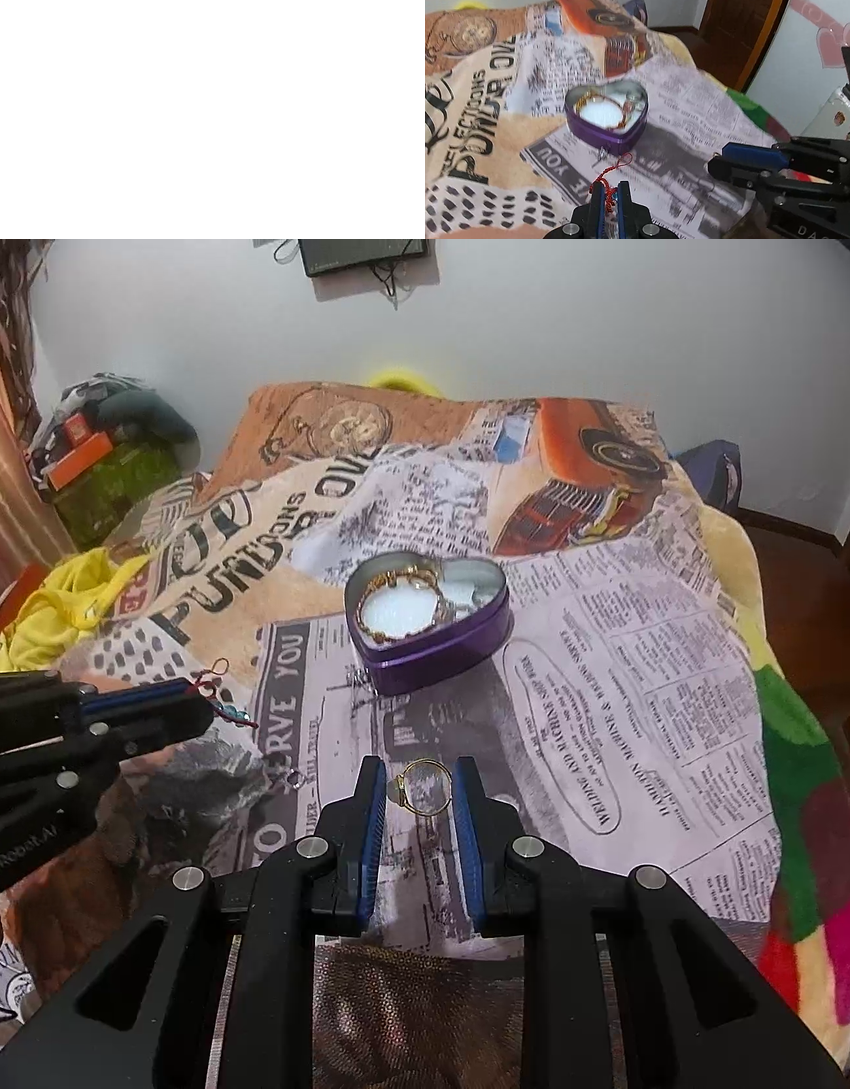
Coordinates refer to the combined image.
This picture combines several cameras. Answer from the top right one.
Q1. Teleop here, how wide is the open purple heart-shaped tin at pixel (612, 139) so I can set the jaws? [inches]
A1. 3.6 in

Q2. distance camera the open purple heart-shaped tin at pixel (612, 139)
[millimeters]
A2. 215 mm

